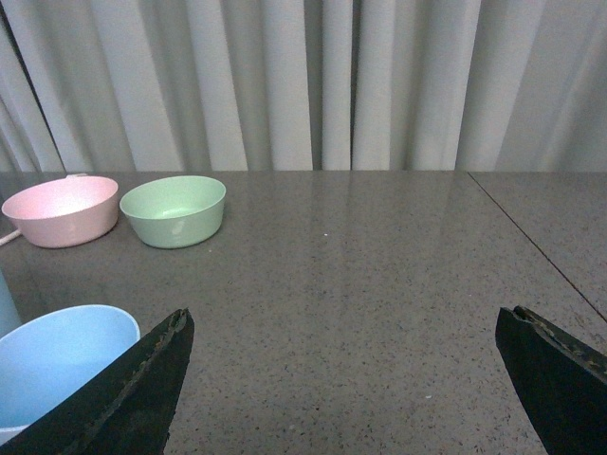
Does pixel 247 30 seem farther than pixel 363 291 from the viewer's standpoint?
Yes

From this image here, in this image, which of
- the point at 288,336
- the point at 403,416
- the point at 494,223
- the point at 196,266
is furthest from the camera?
the point at 494,223

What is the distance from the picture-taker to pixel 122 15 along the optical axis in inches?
20.08

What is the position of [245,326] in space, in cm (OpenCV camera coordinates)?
(-4.9, 7.8, 31.2)

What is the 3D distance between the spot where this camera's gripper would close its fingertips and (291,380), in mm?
184

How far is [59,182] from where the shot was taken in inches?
18.78

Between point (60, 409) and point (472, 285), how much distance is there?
357 millimetres

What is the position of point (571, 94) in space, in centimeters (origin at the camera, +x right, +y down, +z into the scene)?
(41.4, -21.4, 57.9)

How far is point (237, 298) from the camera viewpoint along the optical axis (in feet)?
1.128

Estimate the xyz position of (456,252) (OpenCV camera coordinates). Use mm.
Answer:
(166, 22, 409)

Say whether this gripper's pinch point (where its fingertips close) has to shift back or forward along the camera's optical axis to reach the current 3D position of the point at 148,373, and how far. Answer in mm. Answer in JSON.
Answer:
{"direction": "back", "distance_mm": 25}

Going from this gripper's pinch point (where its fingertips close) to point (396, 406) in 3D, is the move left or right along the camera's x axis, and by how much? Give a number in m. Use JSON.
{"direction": "right", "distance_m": 0.053}

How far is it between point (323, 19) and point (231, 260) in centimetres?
35.5

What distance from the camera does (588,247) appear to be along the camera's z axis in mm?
416

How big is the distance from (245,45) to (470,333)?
1.586ft

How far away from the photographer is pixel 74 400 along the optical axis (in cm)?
6.6

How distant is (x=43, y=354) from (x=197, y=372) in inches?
3.95

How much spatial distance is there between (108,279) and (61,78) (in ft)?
1.290

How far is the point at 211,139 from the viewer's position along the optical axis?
0.607m

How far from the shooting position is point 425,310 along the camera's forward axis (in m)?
0.328

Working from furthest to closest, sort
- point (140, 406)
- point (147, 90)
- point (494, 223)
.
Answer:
point (147, 90) > point (494, 223) > point (140, 406)

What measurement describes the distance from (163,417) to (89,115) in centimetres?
66.3

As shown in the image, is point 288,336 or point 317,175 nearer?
point 288,336

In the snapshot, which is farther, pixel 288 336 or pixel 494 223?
pixel 494 223

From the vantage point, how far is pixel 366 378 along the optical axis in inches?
10.45

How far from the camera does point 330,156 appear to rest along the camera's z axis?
62.1 cm

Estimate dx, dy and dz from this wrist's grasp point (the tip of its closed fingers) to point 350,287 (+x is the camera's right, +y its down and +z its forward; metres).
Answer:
(0.036, 0.030, 0.256)
